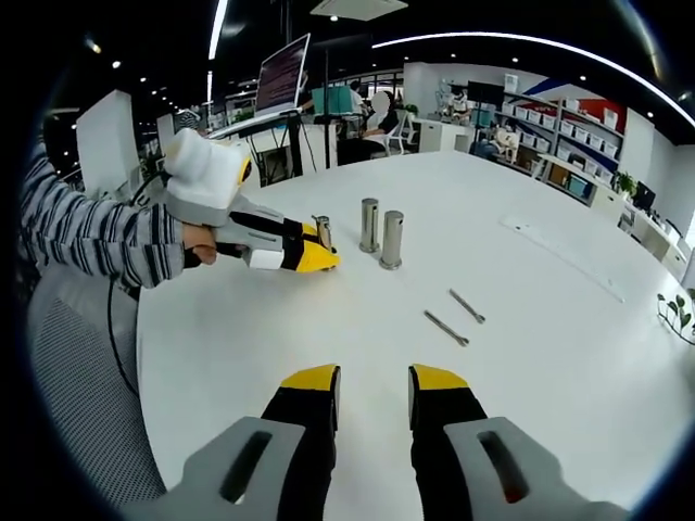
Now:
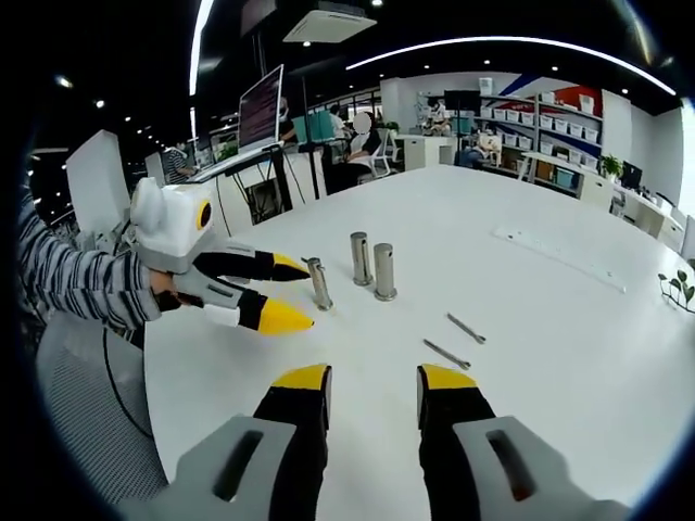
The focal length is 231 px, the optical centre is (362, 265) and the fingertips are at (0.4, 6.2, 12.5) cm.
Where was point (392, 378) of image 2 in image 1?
[390, 346]
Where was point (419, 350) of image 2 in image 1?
[419, 321]
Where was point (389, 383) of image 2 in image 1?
[386, 352]
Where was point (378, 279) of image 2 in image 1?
[385, 248]
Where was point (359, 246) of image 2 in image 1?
[370, 212]
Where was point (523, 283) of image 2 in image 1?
[526, 273]
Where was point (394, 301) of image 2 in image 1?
[398, 270]
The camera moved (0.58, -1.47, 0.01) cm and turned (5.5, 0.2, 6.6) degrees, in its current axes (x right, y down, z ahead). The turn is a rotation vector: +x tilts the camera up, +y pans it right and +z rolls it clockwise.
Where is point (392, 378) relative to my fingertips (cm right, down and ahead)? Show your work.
In image 1: (390, 346)
Lens distortion: too large to triangulate
Depth ~ 17.9 cm
Right of the camera ~ 2.6 cm
Down from the camera ~ 9.6 cm
Offset = (right, down, depth) - fingertips = (2.6, 9.6, 17.9) - (0.4, 6.2, 12.5) = (2.2, 3.4, 5.4) cm
Between the fingers? no
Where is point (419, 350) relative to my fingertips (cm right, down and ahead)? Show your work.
In image 1: (419, 321)
Lens distortion: too large to triangulate
Depth ~ 20.0 cm
Right of the camera ~ 5.4 cm
Down from the camera ~ 7.9 cm
Offset = (right, down, depth) - fingertips = (5.4, 7.9, 20.0) - (0.4, 6.2, 12.5) = (5.0, 1.7, 7.5) cm
Between the fingers? no
